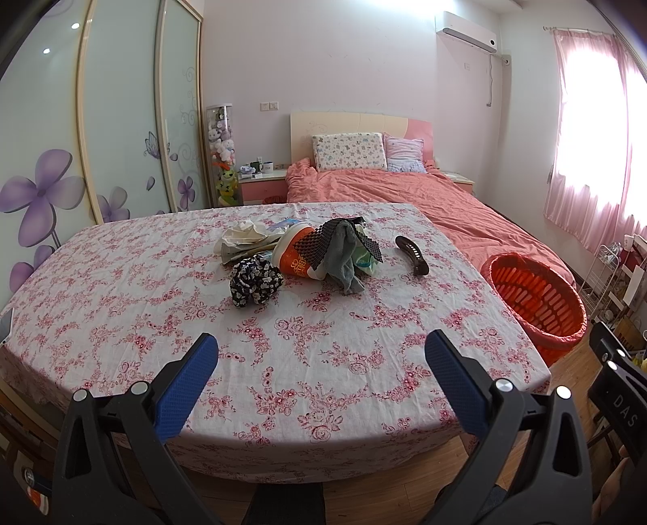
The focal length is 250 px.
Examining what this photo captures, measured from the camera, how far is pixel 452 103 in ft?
7.063

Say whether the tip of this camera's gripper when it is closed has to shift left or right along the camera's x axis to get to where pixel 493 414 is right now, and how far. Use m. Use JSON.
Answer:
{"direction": "right", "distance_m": 0.056}

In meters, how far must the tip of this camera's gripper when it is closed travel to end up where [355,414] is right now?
0.133

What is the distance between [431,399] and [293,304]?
211 mm

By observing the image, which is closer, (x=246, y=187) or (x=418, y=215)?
(x=418, y=215)

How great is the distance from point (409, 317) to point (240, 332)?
0.218m

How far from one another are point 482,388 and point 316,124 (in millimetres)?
2477

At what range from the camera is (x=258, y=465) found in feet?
0.667

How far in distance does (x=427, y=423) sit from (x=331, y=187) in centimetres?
165.8

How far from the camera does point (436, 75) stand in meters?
1.967

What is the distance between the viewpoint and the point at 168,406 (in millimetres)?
64

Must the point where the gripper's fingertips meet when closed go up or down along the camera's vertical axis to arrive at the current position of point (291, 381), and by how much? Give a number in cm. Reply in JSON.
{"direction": "down", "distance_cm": 8.6}

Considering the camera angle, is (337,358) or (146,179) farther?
(146,179)

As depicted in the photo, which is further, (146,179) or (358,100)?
(358,100)

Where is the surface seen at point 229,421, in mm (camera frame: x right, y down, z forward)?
(-88, 149, 190)

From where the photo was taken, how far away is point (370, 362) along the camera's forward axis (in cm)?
25.5

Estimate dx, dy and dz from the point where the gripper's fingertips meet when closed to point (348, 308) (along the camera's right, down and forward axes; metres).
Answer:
(0.035, 0.025, 0.198)

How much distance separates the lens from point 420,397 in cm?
21.3

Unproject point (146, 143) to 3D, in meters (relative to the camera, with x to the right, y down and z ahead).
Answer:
(-1.125, -0.768, 1.162)

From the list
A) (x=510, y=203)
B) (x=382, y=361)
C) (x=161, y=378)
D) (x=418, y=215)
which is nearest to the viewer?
(x=161, y=378)

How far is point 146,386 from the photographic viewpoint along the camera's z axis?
64 millimetres

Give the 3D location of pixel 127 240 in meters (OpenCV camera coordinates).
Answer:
(-0.511, -0.062, 0.507)

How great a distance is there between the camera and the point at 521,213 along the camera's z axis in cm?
225.9

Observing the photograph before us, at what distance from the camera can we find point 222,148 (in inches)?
79.61

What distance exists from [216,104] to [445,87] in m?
2.477

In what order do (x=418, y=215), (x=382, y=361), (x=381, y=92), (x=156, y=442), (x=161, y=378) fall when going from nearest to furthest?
1. (x=156, y=442)
2. (x=161, y=378)
3. (x=382, y=361)
4. (x=418, y=215)
5. (x=381, y=92)

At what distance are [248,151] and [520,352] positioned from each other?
2.564 meters
